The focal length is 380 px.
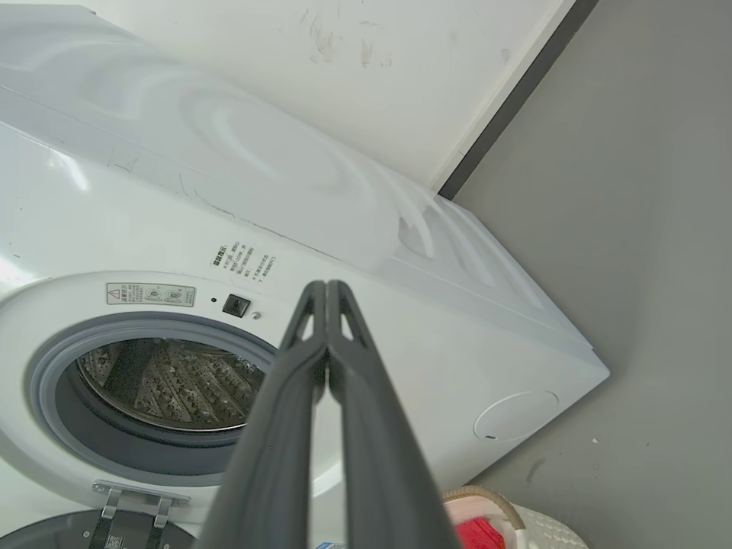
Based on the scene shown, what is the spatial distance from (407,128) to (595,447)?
720 mm

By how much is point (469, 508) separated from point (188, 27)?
96.9 cm

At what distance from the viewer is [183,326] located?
370mm

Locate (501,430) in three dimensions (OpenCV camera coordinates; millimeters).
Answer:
(185, 215, 543)

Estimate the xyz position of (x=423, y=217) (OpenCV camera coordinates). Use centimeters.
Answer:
(9.5, -9.6, 64.5)

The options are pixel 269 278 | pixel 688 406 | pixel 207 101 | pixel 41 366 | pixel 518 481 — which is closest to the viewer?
pixel 269 278

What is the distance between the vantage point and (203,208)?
284mm

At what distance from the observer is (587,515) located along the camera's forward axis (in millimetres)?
495

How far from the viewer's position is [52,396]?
0.397 metres

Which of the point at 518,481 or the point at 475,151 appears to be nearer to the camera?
the point at 518,481

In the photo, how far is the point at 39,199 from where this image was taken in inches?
10.03

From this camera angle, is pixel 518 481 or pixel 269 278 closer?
pixel 269 278

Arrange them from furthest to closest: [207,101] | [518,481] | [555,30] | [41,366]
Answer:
[555,30], [518,481], [207,101], [41,366]

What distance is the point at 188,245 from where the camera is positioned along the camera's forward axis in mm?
298

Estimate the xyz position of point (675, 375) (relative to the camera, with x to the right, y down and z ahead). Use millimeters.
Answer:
(364, 119, 476)

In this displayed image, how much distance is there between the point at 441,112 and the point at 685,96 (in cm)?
44.2

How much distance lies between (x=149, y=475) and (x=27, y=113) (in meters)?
0.503

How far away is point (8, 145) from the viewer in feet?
0.759

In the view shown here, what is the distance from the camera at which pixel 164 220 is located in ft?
0.926

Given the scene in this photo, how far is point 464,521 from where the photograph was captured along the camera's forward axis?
522 mm

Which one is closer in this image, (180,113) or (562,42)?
(180,113)

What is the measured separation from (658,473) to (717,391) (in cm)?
11.2

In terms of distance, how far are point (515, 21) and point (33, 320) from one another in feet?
3.197
